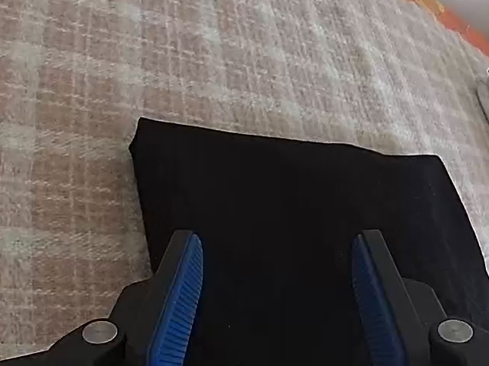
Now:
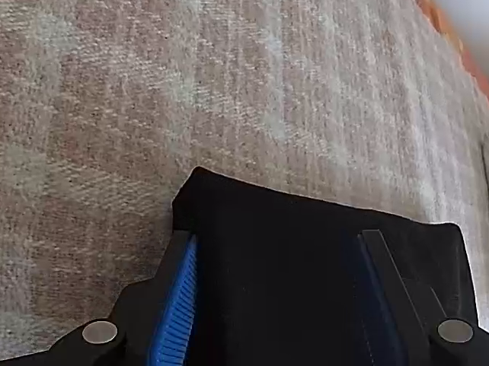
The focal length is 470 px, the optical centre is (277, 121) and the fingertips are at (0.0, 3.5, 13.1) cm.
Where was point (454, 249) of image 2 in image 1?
[427, 173]
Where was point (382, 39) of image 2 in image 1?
[331, 14]
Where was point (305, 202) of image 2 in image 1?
[255, 140]
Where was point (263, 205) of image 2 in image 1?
[213, 146]
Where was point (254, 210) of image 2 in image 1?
[204, 151]
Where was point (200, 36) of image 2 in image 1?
[142, 38]
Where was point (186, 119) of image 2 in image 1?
[137, 94]
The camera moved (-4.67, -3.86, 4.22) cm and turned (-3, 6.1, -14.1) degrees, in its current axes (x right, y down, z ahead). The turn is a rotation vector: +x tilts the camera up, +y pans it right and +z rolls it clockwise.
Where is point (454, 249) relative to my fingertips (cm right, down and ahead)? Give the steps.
Same point in image 1: (427, 173)
Lens distortion: too large to triangulate
Depth by eye ~ 25.5 cm
Right of the camera ~ 10.4 cm
Down from the camera ~ 7.5 cm
Offset = (right, down, depth) - fingertips = (10.4, 7.5, 25.5) - (0.0, 3.5, 13.1) = (10.4, 4.0, 12.4) cm
Between the fingers? no
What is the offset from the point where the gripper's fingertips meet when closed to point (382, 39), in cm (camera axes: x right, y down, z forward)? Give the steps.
Same point in image 1: (331, 14)
Lens distortion: small
Without the rotation = (331, 14) rotated by (3, -6.1, 14.1) degrees = (309, 0)
Parallax in x = 309 - 382 = -73 px
Pixels from centre = 309 - 277 = 32 px
Depth = (focal length * move right - pixels from centre * move ahead) / parallax = (470 * (-4.67) - 32 * 4.22) / (-73) = (-2194.9 - 135.04) / (-73) = -2329.94 / (-73) = 31.9 cm
Right of the camera ~ 7.3 cm
Down from the camera ~ -5.7 cm
Offset = (right, down, depth) - fingertips = (7.3, -5.7, 31.9) - (0.0, 3.5, 13.1) = (7.3, -9.2, 18.8) cm
Between the fingers? no
